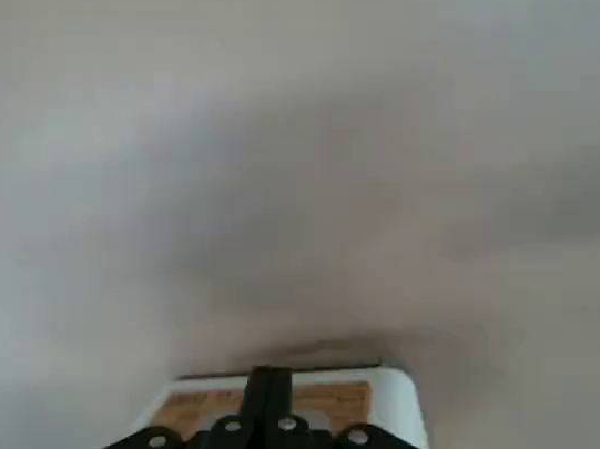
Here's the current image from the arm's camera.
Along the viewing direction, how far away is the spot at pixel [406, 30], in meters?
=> 0.216 meters
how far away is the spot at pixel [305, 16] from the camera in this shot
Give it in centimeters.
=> 22.4 centimeters
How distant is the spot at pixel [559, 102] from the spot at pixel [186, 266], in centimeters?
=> 24.3 centimeters
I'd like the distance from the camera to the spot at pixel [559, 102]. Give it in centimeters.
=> 21.1 centimeters
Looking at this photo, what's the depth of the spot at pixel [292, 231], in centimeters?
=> 27.3 centimeters
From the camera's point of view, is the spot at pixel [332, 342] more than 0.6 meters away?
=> nope
